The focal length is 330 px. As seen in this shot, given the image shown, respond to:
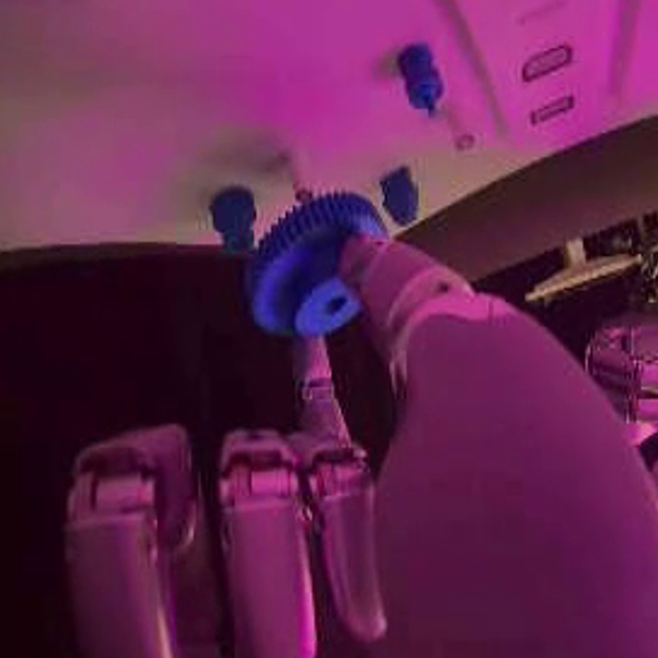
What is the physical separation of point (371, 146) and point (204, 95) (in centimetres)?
8.4

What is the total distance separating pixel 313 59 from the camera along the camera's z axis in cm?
10.3

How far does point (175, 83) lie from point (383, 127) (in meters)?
0.09

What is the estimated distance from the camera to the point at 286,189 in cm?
17.3

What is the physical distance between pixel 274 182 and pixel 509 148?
5.64 inches

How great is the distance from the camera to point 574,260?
117.7 centimetres

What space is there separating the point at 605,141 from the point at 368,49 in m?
0.20

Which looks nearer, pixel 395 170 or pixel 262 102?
pixel 262 102

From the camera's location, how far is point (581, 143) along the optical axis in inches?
6.77

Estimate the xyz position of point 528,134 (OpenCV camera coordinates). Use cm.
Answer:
(10.5, -9.3, 15.2)

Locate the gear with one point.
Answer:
(310,260)

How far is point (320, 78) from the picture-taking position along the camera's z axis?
112 mm

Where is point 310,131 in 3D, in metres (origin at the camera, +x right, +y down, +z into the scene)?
(-0.010, -0.069, 0.137)

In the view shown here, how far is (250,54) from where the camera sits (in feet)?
0.31

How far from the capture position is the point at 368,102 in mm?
128

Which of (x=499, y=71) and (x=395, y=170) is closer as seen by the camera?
(x=499, y=71)

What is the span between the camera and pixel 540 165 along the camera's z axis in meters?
0.20
